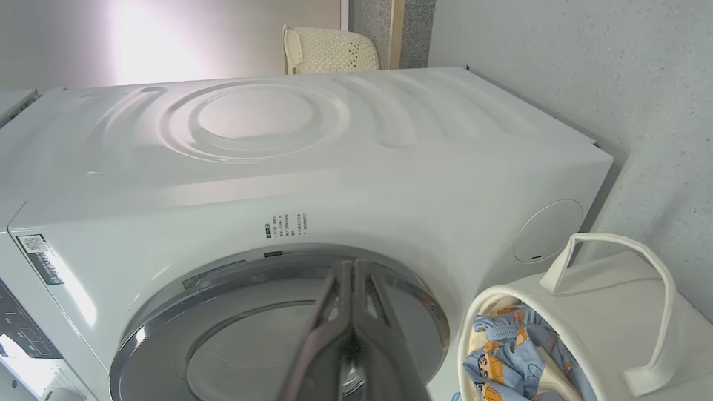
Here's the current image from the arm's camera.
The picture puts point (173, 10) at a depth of 42.5 inches.
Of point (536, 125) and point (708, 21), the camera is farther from point (536, 125).
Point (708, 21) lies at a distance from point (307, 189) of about 18.8 inches.
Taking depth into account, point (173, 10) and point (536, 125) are 41.8 inches apart.
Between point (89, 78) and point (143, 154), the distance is 36.5 inches.
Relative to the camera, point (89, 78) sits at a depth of 43.2 inches.
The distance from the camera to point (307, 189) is 15.4 inches.
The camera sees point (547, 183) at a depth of 18.8 inches.
